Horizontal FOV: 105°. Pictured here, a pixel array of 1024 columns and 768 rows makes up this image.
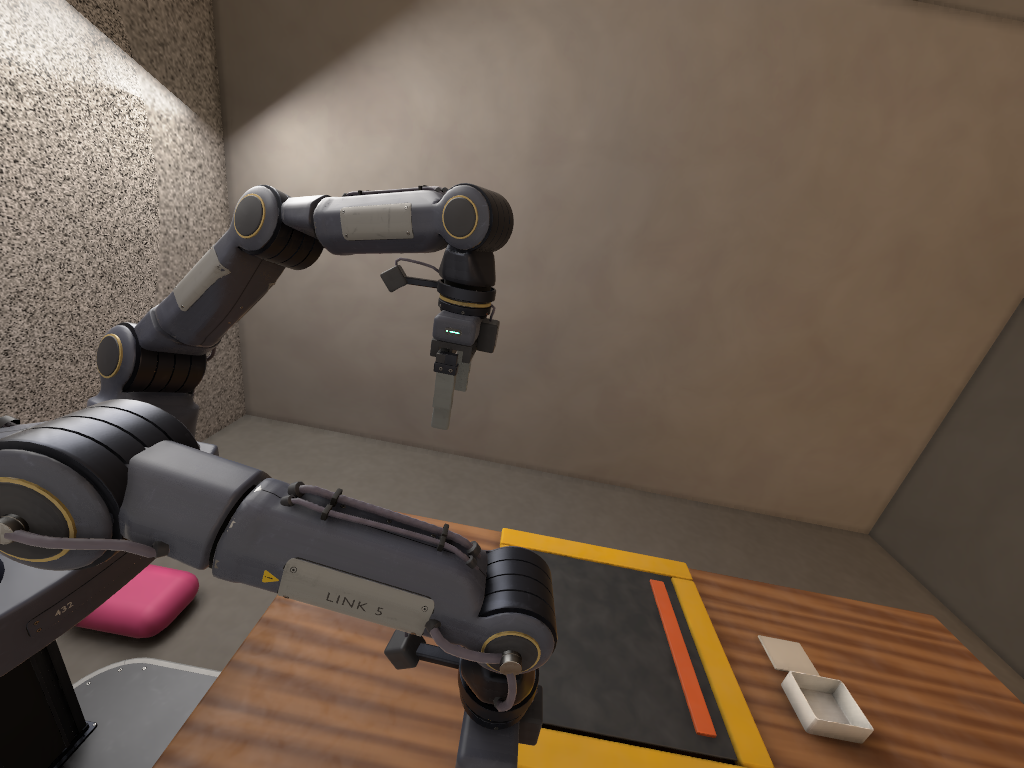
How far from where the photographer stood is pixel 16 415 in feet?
4.463

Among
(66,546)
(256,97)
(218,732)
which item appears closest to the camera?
(66,546)

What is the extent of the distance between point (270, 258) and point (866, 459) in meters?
3.121

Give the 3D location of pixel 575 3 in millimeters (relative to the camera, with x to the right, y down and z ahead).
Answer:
(273, -1633, 1695)

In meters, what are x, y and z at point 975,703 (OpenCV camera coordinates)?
(0.916, 0.631, 0.780)

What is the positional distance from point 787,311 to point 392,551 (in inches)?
95.76

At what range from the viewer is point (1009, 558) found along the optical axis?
185.0 centimetres

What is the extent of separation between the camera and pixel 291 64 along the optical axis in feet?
6.060

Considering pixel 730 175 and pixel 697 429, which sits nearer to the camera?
pixel 730 175

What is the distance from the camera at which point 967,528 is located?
2.033 metres

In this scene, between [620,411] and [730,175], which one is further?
[620,411]

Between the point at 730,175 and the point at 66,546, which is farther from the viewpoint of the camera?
the point at 730,175

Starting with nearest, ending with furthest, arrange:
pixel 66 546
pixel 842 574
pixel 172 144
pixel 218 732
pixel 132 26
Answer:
pixel 66 546
pixel 218 732
pixel 132 26
pixel 172 144
pixel 842 574

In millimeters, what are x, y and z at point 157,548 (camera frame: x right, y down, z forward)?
(-219, 102, 244)

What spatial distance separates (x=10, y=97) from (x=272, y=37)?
1041 mm

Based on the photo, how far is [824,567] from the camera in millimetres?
2178

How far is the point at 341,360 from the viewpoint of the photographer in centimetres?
237.2

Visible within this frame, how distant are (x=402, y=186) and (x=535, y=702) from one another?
2170 mm

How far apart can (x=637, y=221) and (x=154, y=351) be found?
196.8 cm

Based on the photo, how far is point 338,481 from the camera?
2.122 metres

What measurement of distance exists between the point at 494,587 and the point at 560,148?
6.770 feet

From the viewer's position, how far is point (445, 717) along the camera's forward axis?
60.1cm

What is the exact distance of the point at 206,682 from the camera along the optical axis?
981 mm
